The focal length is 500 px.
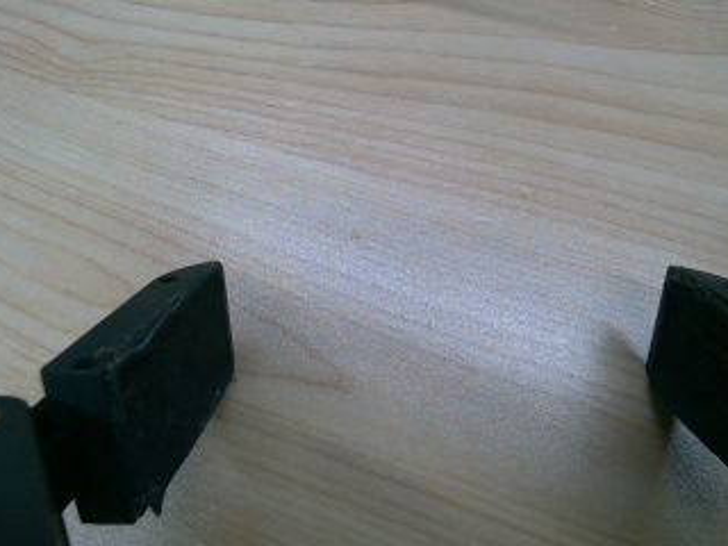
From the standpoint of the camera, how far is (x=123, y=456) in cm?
6.3

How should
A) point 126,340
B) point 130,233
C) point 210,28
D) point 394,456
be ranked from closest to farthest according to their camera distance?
point 126,340 < point 394,456 < point 130,233 < point 210,28

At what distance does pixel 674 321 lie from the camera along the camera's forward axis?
0.255 ft

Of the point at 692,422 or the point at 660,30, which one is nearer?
the point at 692,422

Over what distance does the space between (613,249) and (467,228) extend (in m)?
0.033

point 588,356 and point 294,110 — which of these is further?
point 294,110

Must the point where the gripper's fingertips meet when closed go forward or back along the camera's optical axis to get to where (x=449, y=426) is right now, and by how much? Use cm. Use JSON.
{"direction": "back", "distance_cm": 1.7}

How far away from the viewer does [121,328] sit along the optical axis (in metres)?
0.069

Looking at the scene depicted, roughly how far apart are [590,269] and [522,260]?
0.015 m

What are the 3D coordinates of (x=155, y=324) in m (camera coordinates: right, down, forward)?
(-0.029, 0.007, 0.070)

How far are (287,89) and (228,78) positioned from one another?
0.017 m

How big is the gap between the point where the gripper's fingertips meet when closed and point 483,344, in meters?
0.016

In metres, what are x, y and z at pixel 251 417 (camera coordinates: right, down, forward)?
(-0.022, 0.028, 0.098)

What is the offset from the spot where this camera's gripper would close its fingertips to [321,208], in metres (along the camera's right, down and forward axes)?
(-0.026, -0.022, 0.007)

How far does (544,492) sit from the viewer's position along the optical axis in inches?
3.45

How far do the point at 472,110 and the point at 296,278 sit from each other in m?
0.064

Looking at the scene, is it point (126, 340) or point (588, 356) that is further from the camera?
point (588, 356)

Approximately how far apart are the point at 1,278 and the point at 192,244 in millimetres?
42

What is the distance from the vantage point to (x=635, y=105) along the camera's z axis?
126 millimetres

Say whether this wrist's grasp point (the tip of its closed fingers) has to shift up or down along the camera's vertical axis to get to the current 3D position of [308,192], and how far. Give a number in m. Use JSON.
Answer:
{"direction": "up", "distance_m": 0.026}

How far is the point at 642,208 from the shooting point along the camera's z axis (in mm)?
112

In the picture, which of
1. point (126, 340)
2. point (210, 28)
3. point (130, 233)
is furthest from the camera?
point (210, 28)

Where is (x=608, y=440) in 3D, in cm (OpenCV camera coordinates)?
(4.7, 3.2, 9.1)

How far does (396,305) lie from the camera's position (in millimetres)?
106

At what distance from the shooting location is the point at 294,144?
12.7 cm

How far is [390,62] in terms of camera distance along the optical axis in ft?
0.452
